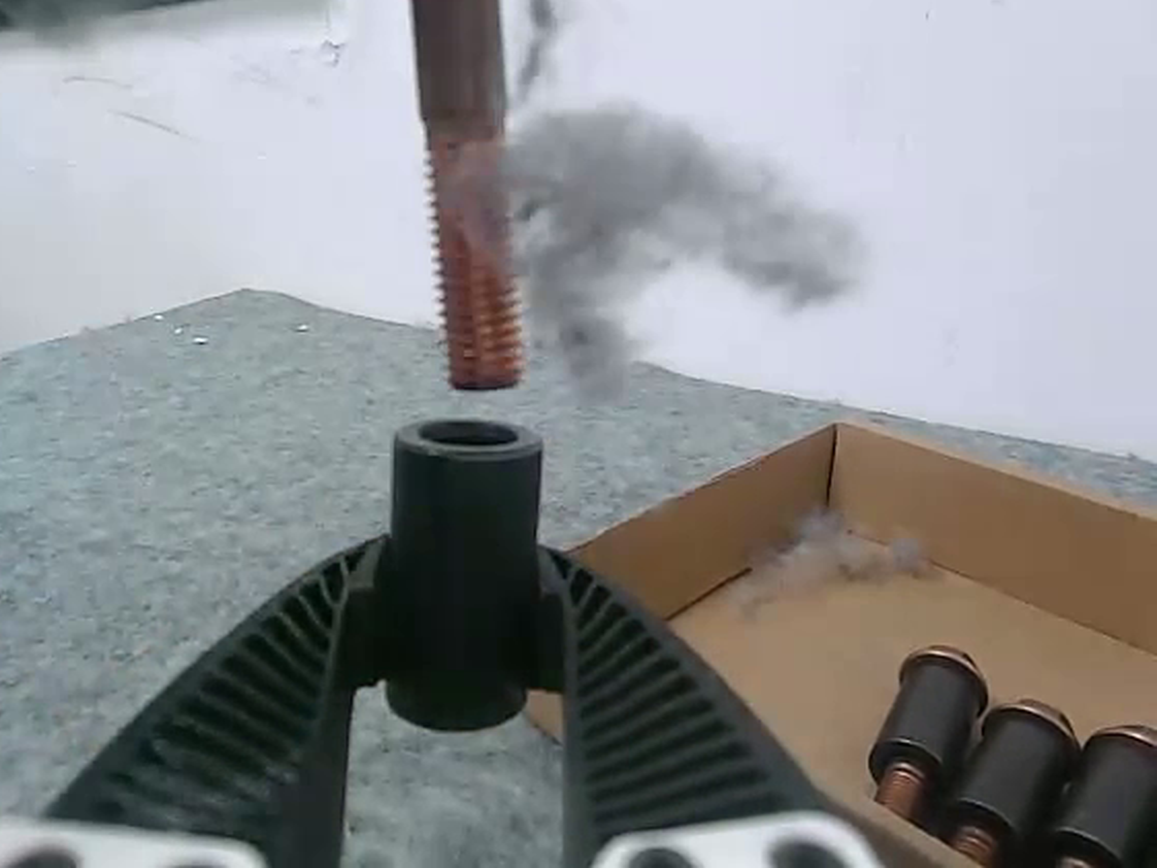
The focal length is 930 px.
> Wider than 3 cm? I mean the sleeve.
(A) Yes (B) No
(B)
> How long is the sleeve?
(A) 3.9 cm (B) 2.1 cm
(A)
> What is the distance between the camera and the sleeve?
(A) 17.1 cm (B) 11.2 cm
(B)
